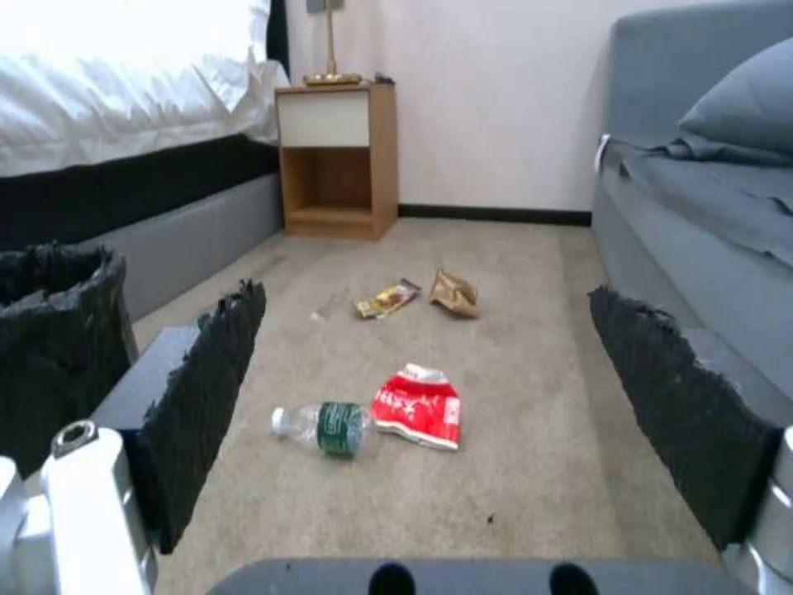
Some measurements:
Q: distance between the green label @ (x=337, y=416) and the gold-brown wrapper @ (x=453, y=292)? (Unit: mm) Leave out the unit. 495
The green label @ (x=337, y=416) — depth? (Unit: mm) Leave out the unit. 637
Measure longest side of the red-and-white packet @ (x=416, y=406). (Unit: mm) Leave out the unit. 150
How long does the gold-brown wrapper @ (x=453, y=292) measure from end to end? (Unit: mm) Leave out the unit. 136
